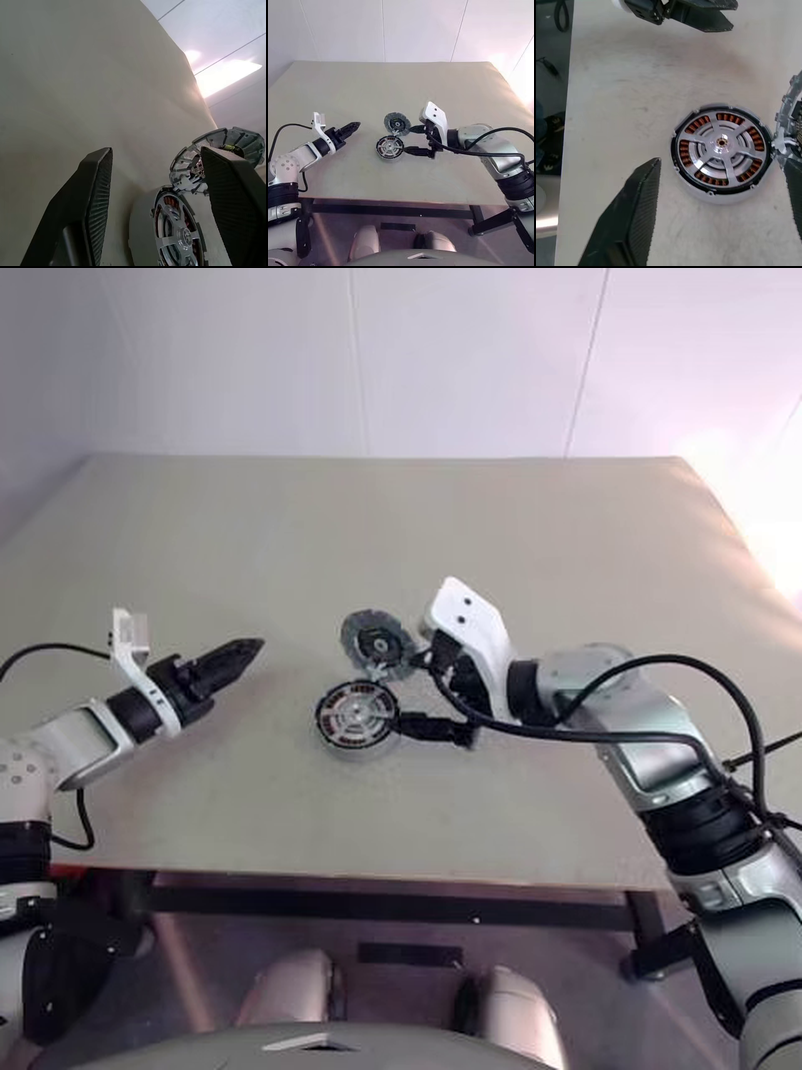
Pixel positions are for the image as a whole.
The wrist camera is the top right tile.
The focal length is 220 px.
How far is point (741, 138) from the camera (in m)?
0.19
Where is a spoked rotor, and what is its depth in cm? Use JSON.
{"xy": [720, 144], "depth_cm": 18.7}
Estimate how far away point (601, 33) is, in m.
0.33
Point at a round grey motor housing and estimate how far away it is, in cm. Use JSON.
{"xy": [713, 196], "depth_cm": 17.1}
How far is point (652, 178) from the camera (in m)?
0.09
